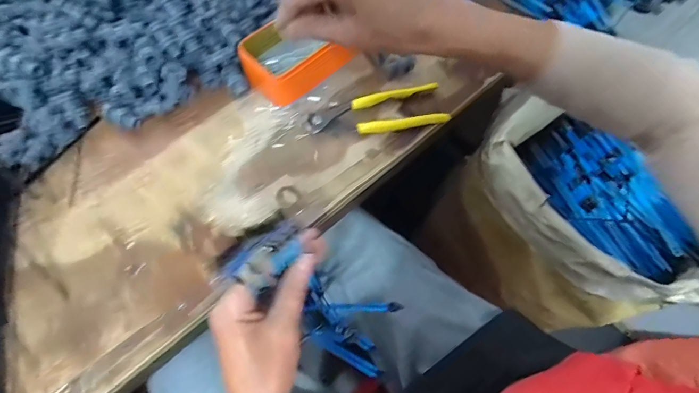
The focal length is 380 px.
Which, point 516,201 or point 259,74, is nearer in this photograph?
point 259,74

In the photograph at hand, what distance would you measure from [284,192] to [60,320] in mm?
232

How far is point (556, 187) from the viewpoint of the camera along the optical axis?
0.627 m

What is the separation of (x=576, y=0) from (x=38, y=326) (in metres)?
0.672

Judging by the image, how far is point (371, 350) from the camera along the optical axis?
0.469 metres

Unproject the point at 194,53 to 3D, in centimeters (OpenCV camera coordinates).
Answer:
(-17.6, -16.3, 43.1)

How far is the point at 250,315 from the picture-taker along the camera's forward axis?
271 mm

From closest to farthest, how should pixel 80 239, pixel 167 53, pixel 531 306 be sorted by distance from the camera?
1. pixel 80 239
2. pixel 167 53
3. pixel 531 306

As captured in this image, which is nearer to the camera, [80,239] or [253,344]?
[253,344]

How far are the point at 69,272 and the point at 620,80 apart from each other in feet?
1.701

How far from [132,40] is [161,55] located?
0.032 m

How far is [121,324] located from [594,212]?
67.1 centimetres

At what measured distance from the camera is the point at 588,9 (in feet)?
1.522

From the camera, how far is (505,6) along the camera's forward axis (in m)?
0.532

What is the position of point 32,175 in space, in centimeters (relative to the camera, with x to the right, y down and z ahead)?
(-32.6, -2.2, 38.9)

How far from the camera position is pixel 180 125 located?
17.20 inches

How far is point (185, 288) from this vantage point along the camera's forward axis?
358 mm

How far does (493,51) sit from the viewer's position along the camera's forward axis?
29.2 centimetres

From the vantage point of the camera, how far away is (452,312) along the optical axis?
45.9 centimetres

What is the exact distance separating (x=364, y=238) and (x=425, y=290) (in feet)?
0.319

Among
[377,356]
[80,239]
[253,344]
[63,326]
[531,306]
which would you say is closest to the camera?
[253,344]

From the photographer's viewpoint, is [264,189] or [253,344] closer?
[253,344]

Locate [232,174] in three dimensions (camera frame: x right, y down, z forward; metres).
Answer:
(-0.127, -0.023, 0.411)
